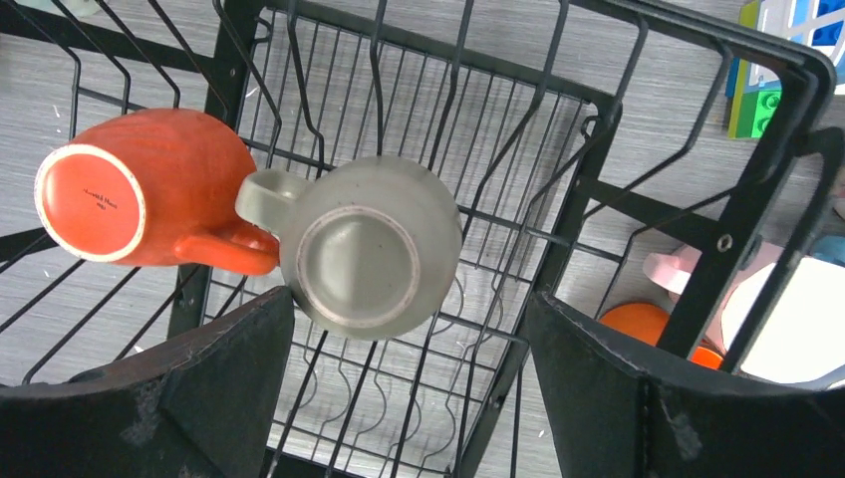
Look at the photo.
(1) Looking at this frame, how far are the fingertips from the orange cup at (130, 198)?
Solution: 95 mm.
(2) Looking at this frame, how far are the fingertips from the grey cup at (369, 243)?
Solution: 27 mm.
